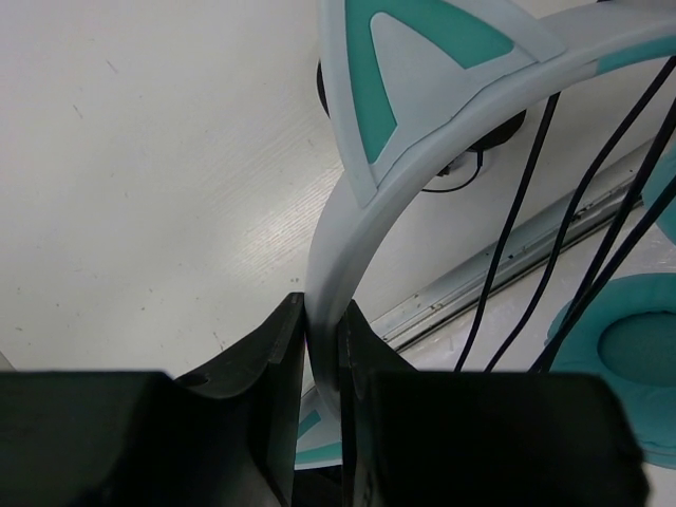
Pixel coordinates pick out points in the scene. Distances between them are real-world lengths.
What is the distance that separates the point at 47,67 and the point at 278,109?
264 millimetres

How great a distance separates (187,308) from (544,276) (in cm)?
37.9

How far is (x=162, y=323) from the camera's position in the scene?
1.575 feet

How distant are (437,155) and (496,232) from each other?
33.3 cm

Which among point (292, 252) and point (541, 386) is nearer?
point (541, 386)

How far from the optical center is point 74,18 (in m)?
0.43

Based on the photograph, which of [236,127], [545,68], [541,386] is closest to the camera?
[541,386]

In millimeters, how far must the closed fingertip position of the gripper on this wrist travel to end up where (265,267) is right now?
304

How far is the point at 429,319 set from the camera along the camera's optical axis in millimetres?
427

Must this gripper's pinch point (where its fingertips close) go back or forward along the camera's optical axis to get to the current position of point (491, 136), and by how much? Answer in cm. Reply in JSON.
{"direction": "forward", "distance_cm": 18.5}

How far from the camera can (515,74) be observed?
84 millimetres

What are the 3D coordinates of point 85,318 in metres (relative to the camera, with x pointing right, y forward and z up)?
(-0.306, 0.497, -0.074)

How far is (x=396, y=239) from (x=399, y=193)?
32.3 centimetres

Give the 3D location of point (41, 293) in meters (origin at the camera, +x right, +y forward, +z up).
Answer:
(-0.361, 0.500, -0.043)

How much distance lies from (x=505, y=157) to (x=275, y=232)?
0.24 meters

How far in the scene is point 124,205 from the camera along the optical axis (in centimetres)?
45.9

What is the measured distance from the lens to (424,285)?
0.42m

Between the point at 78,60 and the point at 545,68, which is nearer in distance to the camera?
the point at 545,68

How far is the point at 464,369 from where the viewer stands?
0.42m

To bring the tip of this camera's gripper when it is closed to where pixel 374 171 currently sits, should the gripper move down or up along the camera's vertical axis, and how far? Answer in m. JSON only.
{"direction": "up", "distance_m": 0.036}

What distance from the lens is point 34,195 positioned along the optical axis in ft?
1.56

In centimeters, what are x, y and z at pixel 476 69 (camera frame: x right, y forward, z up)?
(2.8, 8.3, 3.8)

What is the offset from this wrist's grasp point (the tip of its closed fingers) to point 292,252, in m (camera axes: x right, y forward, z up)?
(-0.042, 0.287, 0.021)

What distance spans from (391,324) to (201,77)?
319mm

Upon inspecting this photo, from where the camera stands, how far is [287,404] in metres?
0.10

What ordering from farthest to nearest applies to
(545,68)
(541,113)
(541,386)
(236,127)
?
1. (236,127)
2. (541,113)
3. (545,68)
4. (541,386)

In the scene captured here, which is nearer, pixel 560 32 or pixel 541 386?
pixel 541 386
